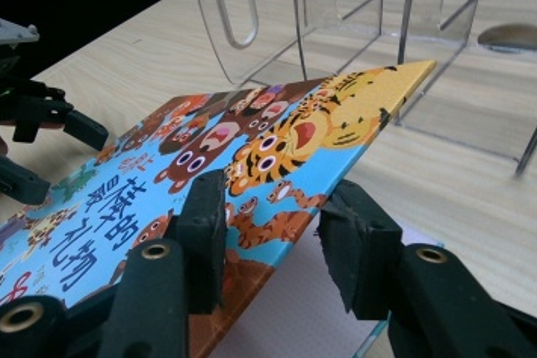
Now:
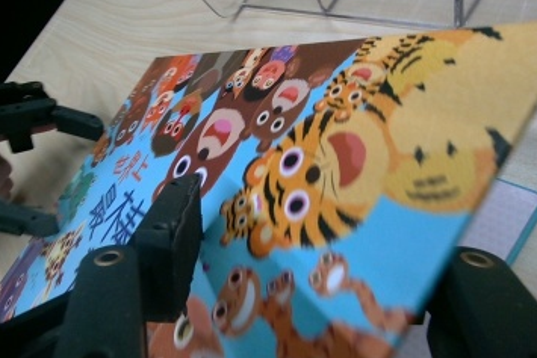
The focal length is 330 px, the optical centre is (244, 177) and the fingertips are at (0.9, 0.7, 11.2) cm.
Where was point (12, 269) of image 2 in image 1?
out of view
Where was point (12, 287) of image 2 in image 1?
out of view
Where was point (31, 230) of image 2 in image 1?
[21, 192]
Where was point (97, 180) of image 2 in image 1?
[99, 174]
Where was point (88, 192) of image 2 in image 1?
[88, 182]
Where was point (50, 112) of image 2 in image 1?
[66, 112]
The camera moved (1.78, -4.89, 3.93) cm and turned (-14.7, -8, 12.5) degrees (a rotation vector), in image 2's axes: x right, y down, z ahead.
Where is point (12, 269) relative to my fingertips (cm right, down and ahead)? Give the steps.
Match in image 1: out of view, so can't triangulate
Depth by eye ≈ 23.6 cm
Right of the camera ≈ -16.8 cm
Down from the camera ≈ 6.7 cm
Offset = (right, down, depth) − fingertips = (-16.8, 6.7, 23.6) − (0.9, 0.7, 11.2) = (-17.7, 6.0, 12.4) cm
Between the fingers? no
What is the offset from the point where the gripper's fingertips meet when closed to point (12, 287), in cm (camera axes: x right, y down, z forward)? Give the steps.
Match in image 1: out of view, so can't triangulate
Depth by eye ≈ 21.8 cm
Right of the camera ≈ -15.5 cm
Down from the camera ≈ 7.4 cm
Offset = (right, down, depth) − fingertips = (-15.5, 7.4, 21.8) − (0.9, 0.7, 11.2) = (-16.4, 6.7, 10.6) cm
Between the fingers? no
